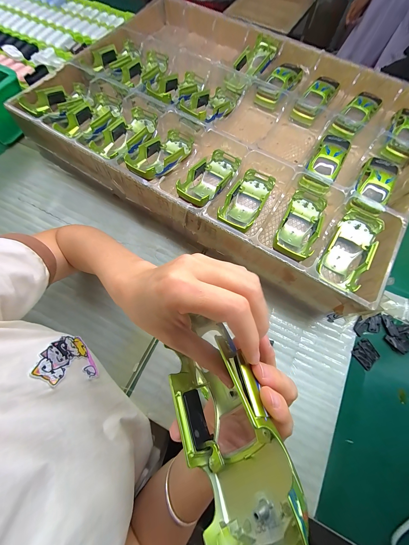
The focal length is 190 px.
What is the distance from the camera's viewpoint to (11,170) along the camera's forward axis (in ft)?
1.345

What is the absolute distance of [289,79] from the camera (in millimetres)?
378

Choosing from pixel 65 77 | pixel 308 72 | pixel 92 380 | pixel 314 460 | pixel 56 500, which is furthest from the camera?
pixel 308 72

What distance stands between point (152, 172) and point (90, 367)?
0.898ft

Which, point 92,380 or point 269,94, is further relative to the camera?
point 269,94

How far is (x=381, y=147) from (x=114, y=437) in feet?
1.943

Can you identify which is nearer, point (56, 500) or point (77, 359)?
point (56, 500)

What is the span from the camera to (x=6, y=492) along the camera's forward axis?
12.2cm

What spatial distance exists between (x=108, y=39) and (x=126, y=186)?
0.361 metres

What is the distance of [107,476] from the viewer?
17.7 centimetres

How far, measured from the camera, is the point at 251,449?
11.1 cm

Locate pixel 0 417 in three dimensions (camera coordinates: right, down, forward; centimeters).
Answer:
(-15.2, 10.8, 14.4)

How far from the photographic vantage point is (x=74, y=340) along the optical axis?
9.20 inches

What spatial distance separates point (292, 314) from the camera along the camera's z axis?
0.319 metres

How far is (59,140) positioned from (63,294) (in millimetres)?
252

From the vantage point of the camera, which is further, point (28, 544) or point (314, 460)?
point (314, 460)

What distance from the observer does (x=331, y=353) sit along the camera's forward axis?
297mm

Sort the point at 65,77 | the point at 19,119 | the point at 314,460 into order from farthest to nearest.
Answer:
the point at 65,77 → the point at 19,119 → the point at 314,460

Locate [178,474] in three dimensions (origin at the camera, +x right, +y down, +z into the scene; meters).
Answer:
(-0.031, 0.235, 0.224)

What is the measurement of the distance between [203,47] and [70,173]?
409 mm

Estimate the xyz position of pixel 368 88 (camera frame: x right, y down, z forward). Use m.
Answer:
(0.326, -0.367, 0.383)

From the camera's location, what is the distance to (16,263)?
0.665 feet

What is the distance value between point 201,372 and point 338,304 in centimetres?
19.4
